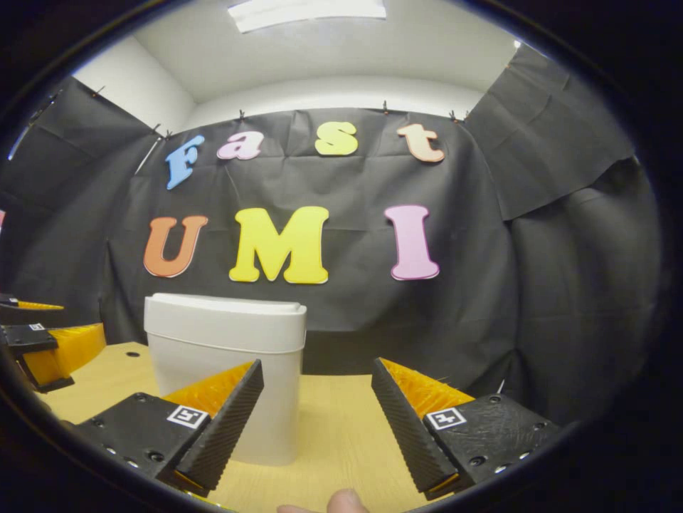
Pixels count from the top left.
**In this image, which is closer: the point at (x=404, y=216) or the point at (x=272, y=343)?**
the point at (x=272, y=343)

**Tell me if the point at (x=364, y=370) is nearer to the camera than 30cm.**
no

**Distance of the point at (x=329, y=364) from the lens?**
65.5cm

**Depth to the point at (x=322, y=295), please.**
71.2cm

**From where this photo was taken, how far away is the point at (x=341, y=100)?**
128.7cm

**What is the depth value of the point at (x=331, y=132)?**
88.9cm

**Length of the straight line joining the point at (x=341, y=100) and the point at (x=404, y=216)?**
127.3cm

